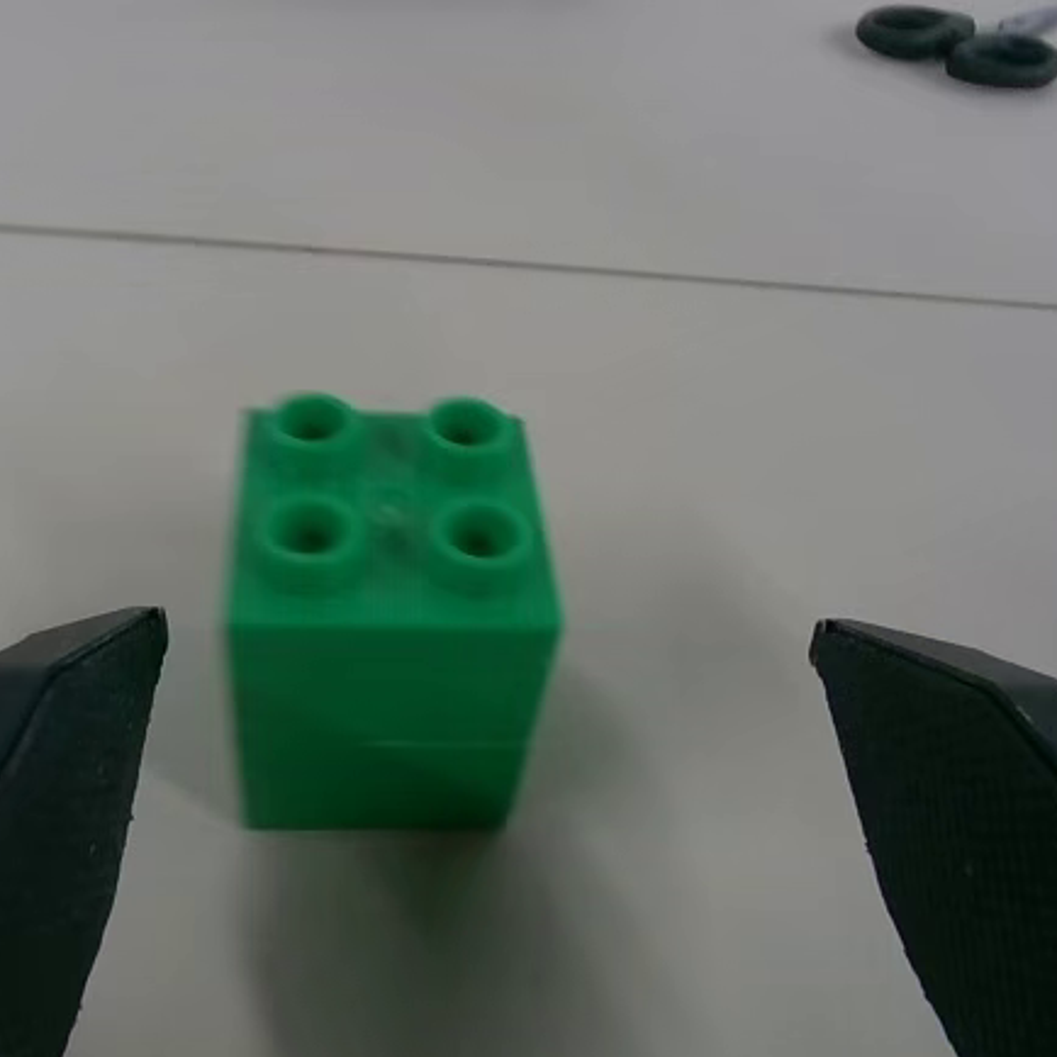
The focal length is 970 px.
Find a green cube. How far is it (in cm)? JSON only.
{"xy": [390, 612], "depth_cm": 9.6}
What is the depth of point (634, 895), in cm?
11.4
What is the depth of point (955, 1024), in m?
0.074
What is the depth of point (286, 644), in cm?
9.5
